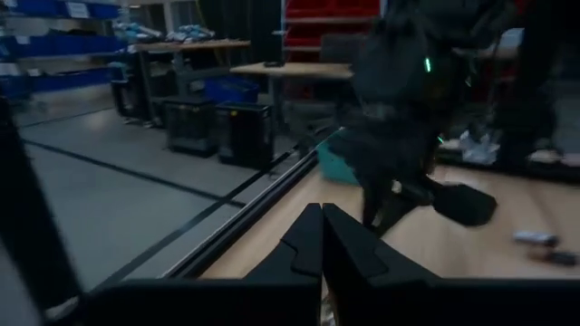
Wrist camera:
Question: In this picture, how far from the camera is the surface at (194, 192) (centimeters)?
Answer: 219.8 centimeters

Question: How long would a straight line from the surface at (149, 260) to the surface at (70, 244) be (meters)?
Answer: 0.527 meters

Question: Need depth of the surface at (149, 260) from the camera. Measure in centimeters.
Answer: 153.0 centimeters

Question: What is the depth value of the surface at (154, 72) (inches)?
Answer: 138.2 inches

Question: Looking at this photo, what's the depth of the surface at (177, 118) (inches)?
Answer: 113.1 inches

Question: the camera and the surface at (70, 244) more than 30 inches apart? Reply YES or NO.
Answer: YES

